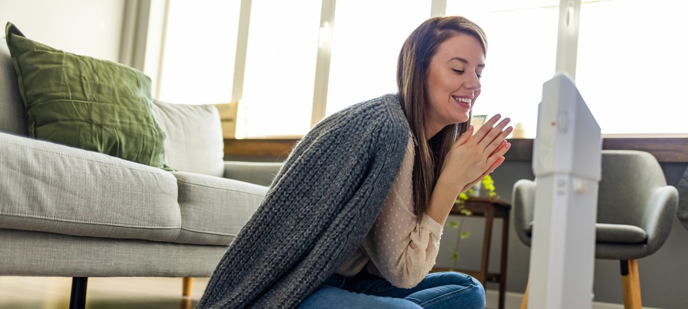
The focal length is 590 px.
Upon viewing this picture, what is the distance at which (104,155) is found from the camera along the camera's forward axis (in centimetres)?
153

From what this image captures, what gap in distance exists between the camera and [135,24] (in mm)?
4105

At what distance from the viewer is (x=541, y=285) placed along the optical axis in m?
0.53

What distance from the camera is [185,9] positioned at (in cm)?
425

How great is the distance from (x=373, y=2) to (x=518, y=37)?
0.96 metres

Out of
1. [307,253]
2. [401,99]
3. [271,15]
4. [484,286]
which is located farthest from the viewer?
[271,15]

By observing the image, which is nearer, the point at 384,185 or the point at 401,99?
the point at 384,185

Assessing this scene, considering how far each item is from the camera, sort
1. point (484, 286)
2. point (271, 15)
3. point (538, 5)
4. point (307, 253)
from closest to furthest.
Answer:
point (307, 253), point (484, 286), point (538, 5), point (271, 15)

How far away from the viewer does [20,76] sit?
5.86 feet

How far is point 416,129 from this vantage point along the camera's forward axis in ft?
3.84

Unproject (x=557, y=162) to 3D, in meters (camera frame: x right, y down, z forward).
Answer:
(0.19, 0.01, 0.53)

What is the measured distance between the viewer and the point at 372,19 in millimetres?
3688

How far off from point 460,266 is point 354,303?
2.23 m

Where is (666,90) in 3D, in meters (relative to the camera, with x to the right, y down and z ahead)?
(1.61, -0.32, 2.93)

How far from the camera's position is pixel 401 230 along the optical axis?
3.55 feet

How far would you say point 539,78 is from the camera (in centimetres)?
317

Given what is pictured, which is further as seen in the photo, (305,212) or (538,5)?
(538,5)

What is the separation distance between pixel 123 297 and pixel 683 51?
282 cm

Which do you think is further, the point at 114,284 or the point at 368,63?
the point at 368,63

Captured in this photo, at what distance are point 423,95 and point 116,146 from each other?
1.12m

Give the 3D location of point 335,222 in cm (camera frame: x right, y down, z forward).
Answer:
(-1, 11, 98)

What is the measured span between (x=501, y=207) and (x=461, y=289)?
167 cm

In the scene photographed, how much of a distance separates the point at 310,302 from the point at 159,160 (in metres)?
1.23
